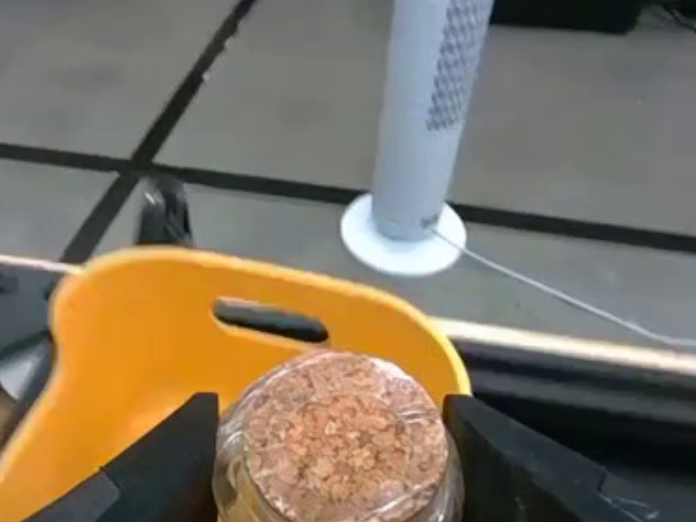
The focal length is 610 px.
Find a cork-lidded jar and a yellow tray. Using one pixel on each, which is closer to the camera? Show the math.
Cork-lidded jar: at (338, 474), depth ≈ 8.4 cm
Yellow tray: at (151, 352), depth ≈ 17.2 cm
Depths: 8.4 < 17.2
Answer: cork-lidded jar
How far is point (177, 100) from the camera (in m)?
1.891
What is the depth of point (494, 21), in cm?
213.3
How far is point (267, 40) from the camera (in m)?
2.136
